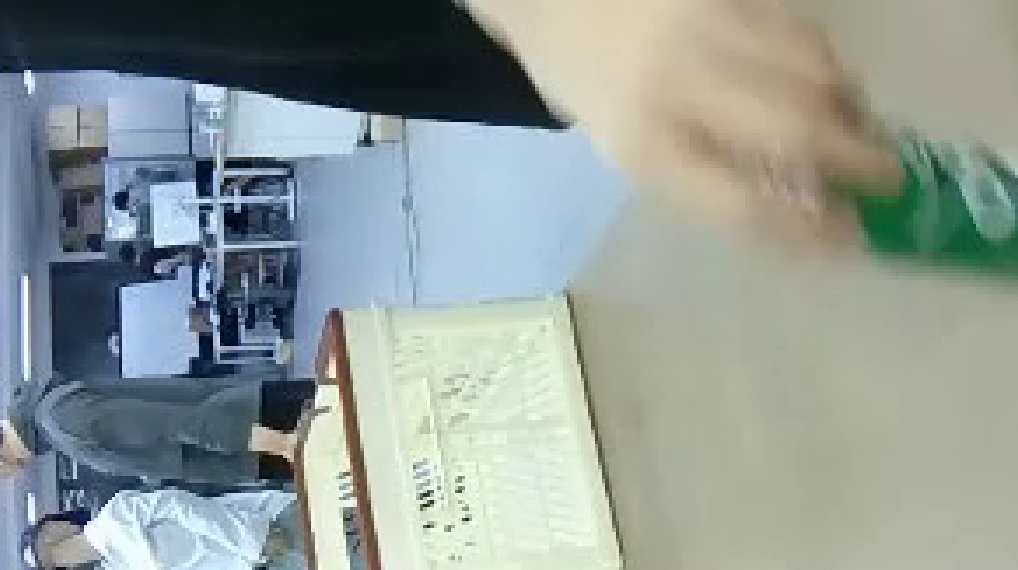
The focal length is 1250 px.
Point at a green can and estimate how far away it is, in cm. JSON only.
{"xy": [974, 211], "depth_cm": 48.6}
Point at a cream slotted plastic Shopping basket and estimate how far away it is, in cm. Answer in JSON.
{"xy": [453, 473], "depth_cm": 99.4}
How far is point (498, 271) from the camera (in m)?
3.415
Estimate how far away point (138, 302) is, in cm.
529.8
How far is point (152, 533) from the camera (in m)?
3.164
